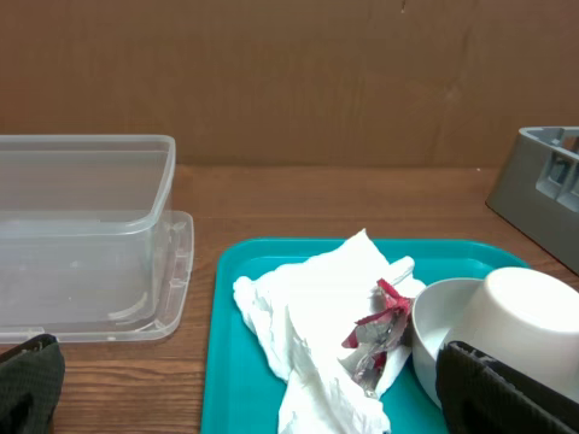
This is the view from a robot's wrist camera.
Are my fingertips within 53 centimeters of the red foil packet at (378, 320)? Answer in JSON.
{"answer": true}
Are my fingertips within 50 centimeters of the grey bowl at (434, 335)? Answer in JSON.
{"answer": true}
